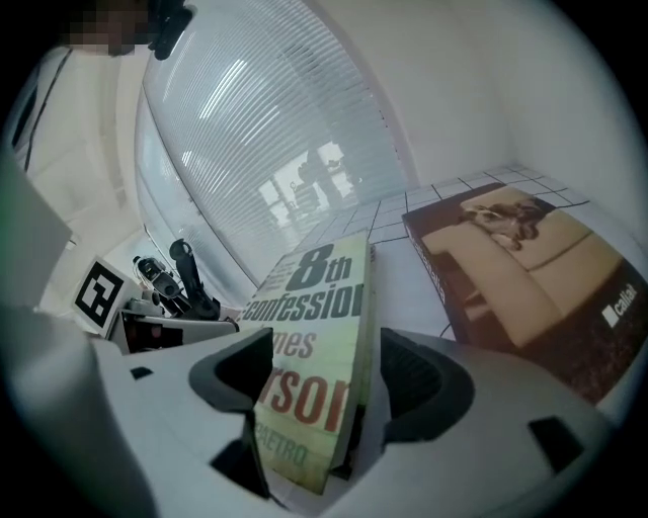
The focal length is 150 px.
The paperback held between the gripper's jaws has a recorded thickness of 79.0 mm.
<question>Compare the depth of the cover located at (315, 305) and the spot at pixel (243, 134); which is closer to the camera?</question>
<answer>The cover located at (315, 305)</answer>
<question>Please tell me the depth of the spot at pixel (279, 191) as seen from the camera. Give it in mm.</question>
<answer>Roughly 526 millimeters</answer>
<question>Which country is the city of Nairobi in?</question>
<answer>Kenya</answer>
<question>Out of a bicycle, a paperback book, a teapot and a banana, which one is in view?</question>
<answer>Book</answer>
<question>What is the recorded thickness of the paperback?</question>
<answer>79.0 mm</answer>
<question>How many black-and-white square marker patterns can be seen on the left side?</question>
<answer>There is one black-and-white square marker.</answer>
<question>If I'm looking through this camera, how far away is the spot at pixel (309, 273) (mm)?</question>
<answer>Roughly 143 millimeters</answer>
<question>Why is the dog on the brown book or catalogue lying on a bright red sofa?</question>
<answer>The sofa in that picture is actually tan, not bright red.</answer>
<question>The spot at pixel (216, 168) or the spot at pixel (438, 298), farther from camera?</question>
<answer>The spot at pixel (216, 168)</answer>
